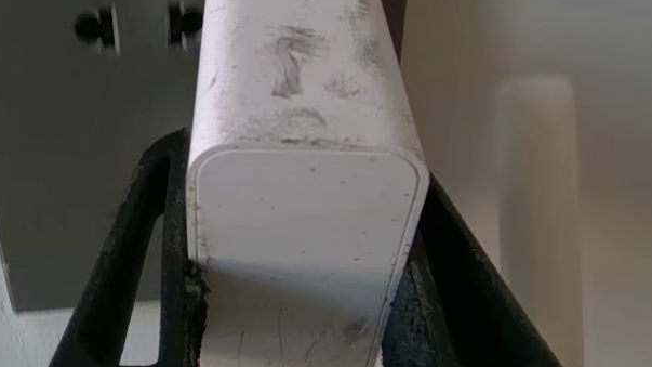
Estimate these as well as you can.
The real-world distance between the dark grey wall socket at column 45, row 112 and the adapter at column 305, row 221 is approximately 6.9 cm.
The dark grey wall socket at column 45, row 112 lies at roughly 13.3 cm from the camera.
The z-distance from the camera to the surface at column 385, row 69 is 9.9 cm.
